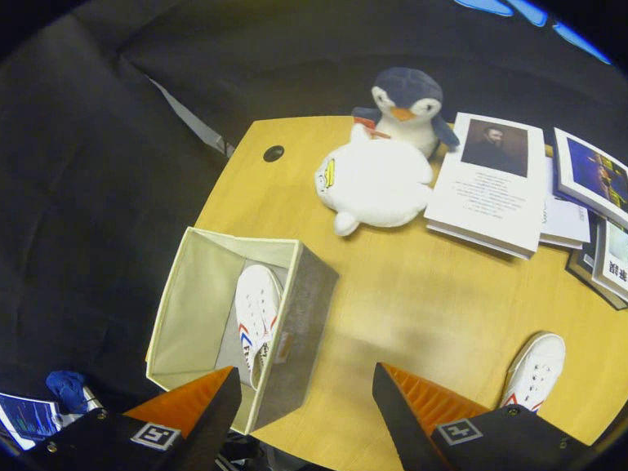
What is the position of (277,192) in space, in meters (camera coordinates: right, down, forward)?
(-0.080, -0.111, 0.580)

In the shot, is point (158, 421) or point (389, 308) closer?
point (158, 421)

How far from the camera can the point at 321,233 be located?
0.491m

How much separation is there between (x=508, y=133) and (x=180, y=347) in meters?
0.693

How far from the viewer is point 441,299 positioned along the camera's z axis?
1.187ft

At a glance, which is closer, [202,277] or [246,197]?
[202,277]

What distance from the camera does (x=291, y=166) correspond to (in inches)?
23.66

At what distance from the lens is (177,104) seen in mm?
878

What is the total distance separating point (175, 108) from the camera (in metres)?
0.880

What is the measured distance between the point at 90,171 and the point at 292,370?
2.908ft

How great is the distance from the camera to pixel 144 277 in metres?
0.874

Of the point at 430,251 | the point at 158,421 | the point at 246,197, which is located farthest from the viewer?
the point at 246,197

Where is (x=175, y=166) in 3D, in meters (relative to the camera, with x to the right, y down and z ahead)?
(-0.515, -0.313, 0.893)

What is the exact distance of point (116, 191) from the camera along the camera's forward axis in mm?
721

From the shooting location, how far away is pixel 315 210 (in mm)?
519

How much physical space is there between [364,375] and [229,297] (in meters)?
0.288

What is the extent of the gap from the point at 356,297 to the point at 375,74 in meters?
0.544

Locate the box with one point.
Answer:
(233, 320)
